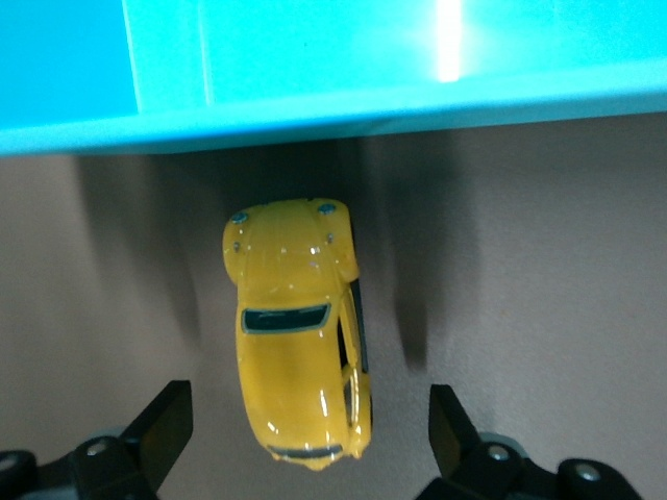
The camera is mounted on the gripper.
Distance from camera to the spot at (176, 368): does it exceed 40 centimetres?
No

